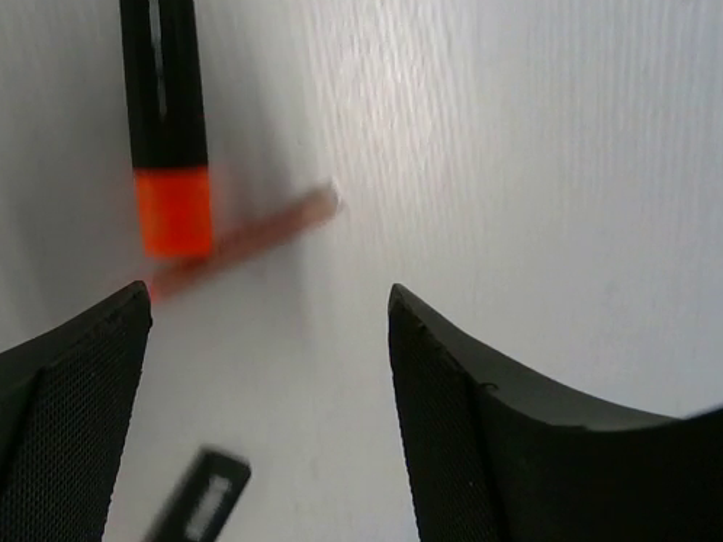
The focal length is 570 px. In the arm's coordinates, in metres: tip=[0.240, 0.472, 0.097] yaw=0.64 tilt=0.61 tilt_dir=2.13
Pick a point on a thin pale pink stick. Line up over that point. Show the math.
Thin pale pink stick: pixel (317, 207)
Where the gripper would land: (263, 219)
Gap right in the picture ~ 0.020 m
Gap up in the picture ~ 0.005 m
Picture right, in the arm's axes = (cos(yaw), sin(yaw)) = (cos(0.64), sin(0.64)) = (0.802, 0.597)
Picture up, in the arm's axes = (-sin(yaw), cos(yaw)) = (-0.597, 0.802)
Move = gap right * picture right + gap up * picture up = 0.020 * (0.802, 0.597) + 0.005 * (-0.597, 0.802) = (0.013, 0.016) m
New position = tip + move = (0.240, 0.472) + (0.013, 0.016) = (0.253, 0.488) m
Length of the move = sqrt(0.013**2 + 0.016**2) = 0.021 m
Lined up before the move (within 0.02 m)? 0.021 >= 0.02, so no
